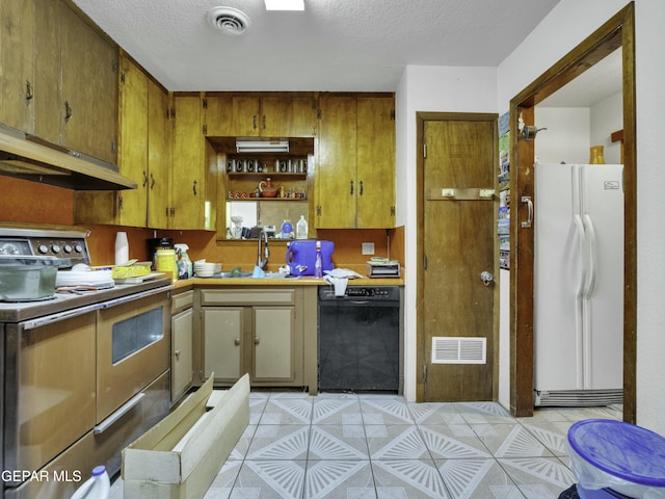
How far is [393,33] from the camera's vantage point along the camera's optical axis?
6.55 ft

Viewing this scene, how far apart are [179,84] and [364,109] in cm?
161

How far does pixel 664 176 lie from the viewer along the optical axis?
114 centimetres

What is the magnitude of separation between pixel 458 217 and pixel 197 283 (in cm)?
208

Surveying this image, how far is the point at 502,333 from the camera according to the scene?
2.27m

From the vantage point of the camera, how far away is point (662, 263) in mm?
1141

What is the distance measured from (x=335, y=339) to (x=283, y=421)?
26.3 inches

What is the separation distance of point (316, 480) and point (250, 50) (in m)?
2.65

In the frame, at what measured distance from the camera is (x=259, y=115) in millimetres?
2773

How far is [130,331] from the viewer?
1.71 metres

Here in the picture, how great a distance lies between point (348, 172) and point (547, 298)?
1.82 m

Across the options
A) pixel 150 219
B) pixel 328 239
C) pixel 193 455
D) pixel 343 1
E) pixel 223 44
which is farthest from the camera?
pixel 328 239

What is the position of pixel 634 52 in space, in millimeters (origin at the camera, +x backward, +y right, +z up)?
(-1246, 1212, 791)

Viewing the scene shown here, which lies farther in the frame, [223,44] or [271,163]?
[271,163]

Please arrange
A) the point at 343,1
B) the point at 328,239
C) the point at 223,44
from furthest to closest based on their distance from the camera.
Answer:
the point at 328,239, the point at 223,44, the point at 343,1

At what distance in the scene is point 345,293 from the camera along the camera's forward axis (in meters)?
2.41

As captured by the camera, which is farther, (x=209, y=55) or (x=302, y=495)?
(x=209, y=55)

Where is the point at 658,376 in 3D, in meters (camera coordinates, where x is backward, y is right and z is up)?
(-1.17, 1.23, -0.48)

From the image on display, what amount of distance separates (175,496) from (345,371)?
1415 mm

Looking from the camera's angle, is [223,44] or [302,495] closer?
[302,495]

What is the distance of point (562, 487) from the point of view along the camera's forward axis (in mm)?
1494

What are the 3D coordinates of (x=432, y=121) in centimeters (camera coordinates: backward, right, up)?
(-238, 77, 98)

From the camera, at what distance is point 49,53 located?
1.63 metres
